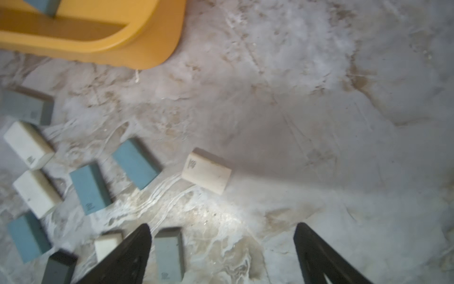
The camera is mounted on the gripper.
> If a crop mistakenly cut the part of the shallow yellow plastic storage box at (114, 42) out of the photo, which half was removed, right or left? Format: JSON
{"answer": "left"}
> Is the right half of the image free of the part of the shallow yellow plastic storage box at (114, 42)? Format: JSON
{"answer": "yes"}
